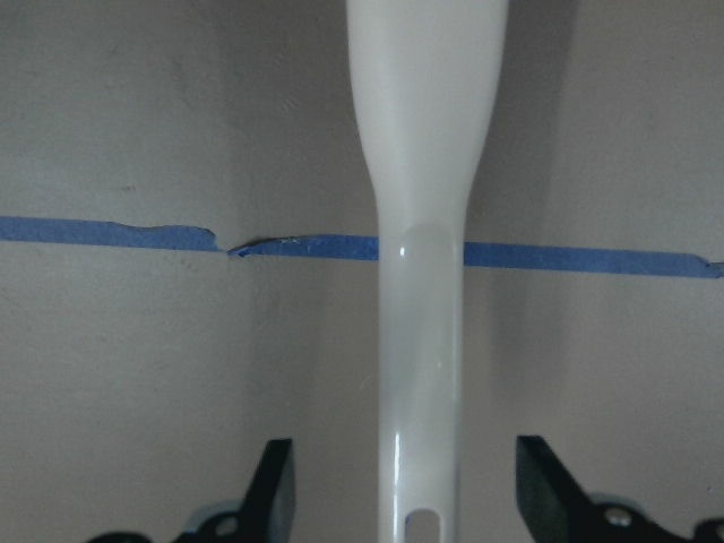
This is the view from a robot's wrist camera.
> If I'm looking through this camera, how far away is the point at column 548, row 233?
Looks like 20.0 centimetres.
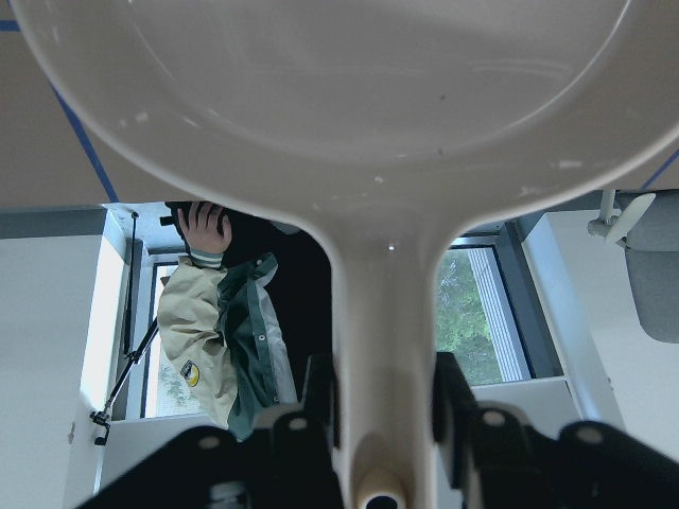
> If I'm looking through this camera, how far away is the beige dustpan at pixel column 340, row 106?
Looks like 18.9 centimetres.
